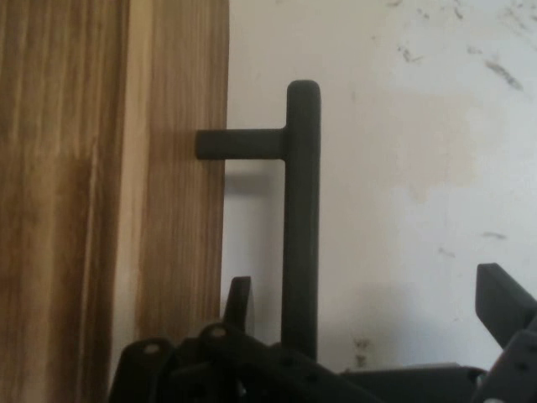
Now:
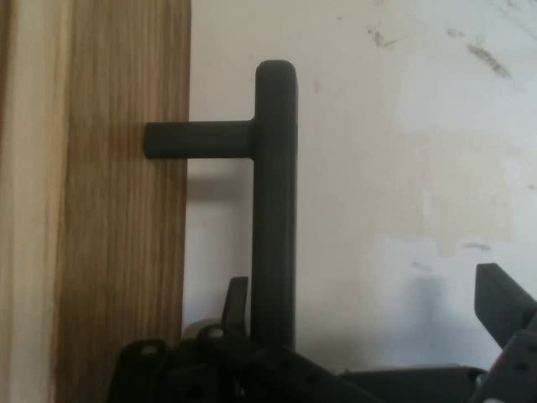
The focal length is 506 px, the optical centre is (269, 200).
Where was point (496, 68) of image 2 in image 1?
[510, 81]
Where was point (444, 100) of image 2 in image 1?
[465, 109]
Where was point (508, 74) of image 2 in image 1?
[520, 86]
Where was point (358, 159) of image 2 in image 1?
[389, 160]
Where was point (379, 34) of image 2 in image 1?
[408, 51]
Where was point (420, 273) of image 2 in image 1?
[444, 258]
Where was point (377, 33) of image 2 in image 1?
[405, 50]
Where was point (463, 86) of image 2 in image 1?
[482, 96]
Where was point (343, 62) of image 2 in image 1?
[376, 76]
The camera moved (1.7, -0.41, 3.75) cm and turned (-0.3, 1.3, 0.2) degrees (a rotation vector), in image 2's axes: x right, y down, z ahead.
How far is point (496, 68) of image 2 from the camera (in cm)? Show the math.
In image 1: (510, 81)
Lens distortion: small
Corrected for the turn = (510, 81) rotated by (0.3, -1.3, -0.2) degrees = (496, 79)
Shift in y = 79 - 68 = 11 px
Pixels from centre = 79 - 200 = -121 px
Depth = (focal length * move down - pixels from centre * move ahead) / shift = (506 * (-0.41) - (-121) * 3.75) / 11 = (-207.46 - (-453.75)) / 11 = 246.29 / 11 = 22.4 cm
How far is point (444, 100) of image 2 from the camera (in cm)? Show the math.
In image 1: (465, 109)
Lens distortion: small
Corrected for the turn = (465, 109) rotated by (0.3, -1.3, -0.2) degrees = (452, 106)
Shift in x = 452 - 444 = 8 px, too small to triangulate
Estimated depth ≈ 23.5 cm
